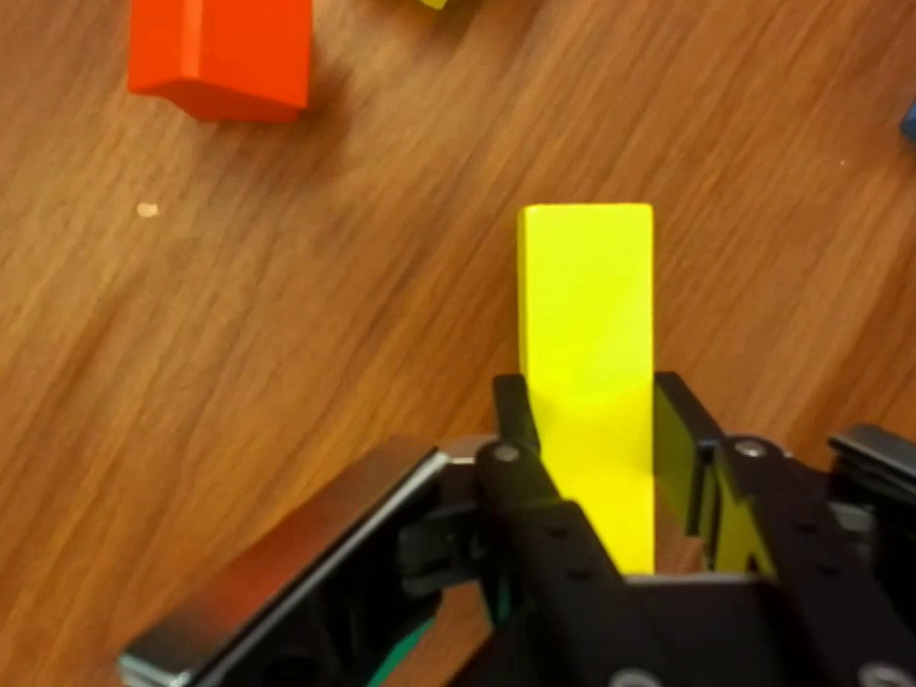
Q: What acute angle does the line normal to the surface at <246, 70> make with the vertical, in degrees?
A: roughly 50°
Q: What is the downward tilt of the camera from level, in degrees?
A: roughly 86°
